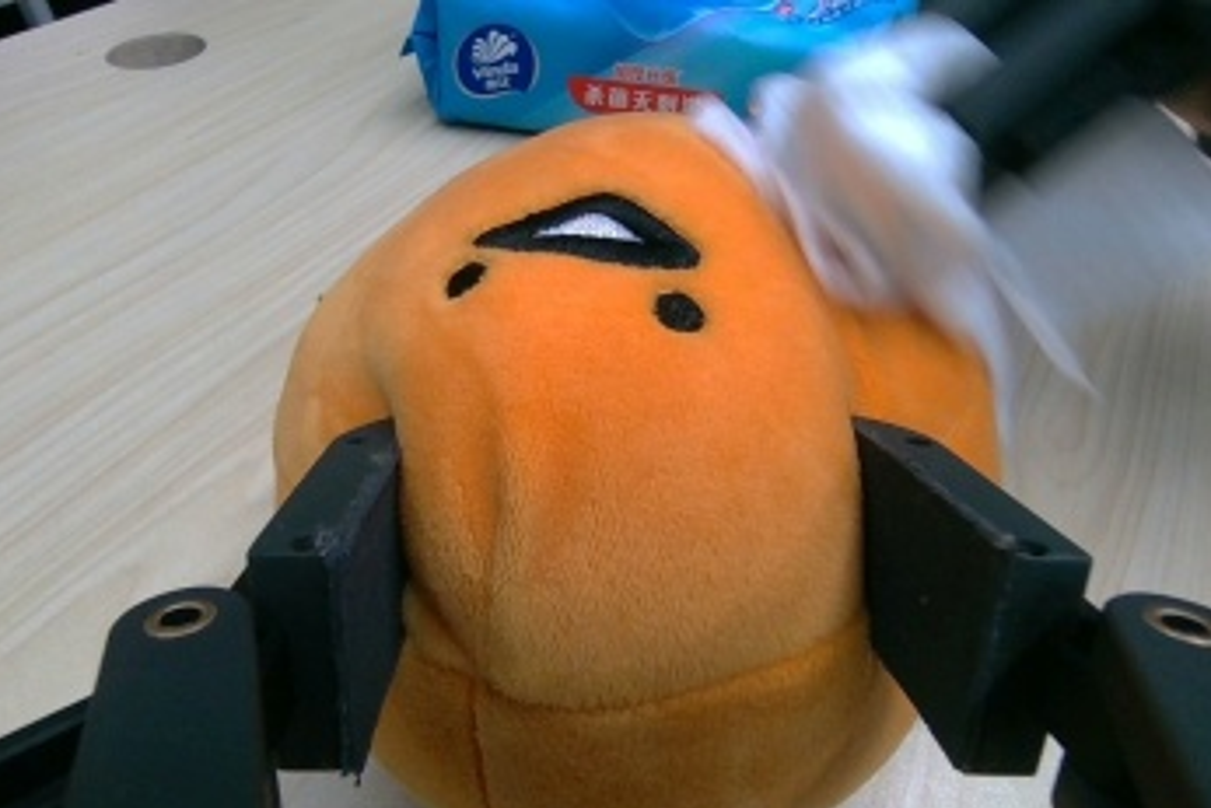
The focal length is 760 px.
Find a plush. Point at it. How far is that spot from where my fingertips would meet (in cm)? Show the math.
Where the fingertips would meet: pixel (624, 470), depth ≈ 11.4 cm
Plush: pixel (607, 355), depth ≈ 8.3 cm
Ahead = object depth - fingertip depth = 8.3 - 11.4 = -3.1 cm
Right of the fingertips ≈ -0.4 cm
Down from the fingertips ≈ -1.5 cm
Straight-line distance = sqrt(ahead^2 + right^2 + down^2) = sqrt((-3.1)^2 + (-0.4)^2 + (-1.5)^2) = 3.5 cm
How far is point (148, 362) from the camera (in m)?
0.231
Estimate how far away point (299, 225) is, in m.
0.282
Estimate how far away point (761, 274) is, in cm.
9.1
